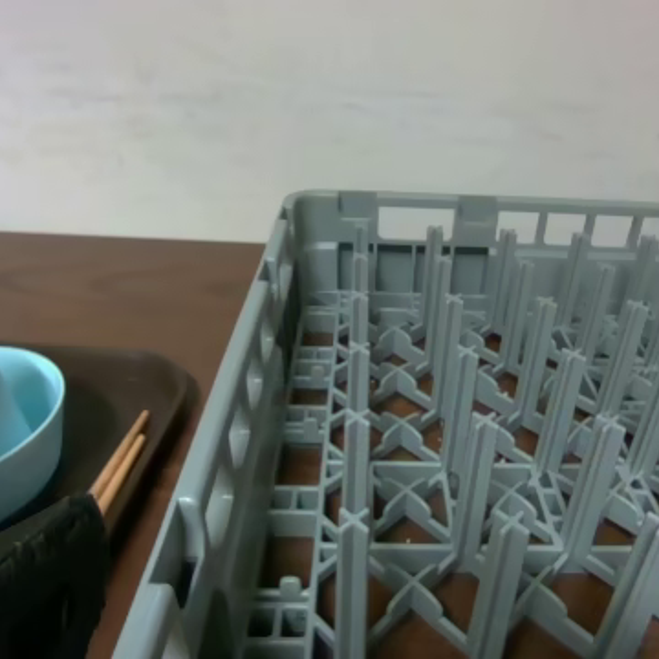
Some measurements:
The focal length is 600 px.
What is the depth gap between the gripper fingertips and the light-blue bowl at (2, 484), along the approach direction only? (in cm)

About 15.2 centimeters.

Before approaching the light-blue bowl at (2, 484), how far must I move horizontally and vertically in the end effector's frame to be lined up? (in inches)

Left 7.3 inches, down 4.5 inches.

